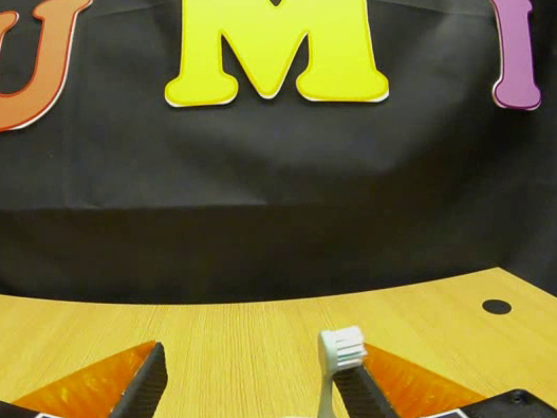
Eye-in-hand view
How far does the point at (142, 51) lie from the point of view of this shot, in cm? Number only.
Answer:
43.1
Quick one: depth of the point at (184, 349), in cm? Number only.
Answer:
37.9
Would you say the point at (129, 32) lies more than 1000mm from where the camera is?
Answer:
No
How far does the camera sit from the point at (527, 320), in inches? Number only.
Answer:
15.4
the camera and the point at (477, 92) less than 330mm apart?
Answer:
No
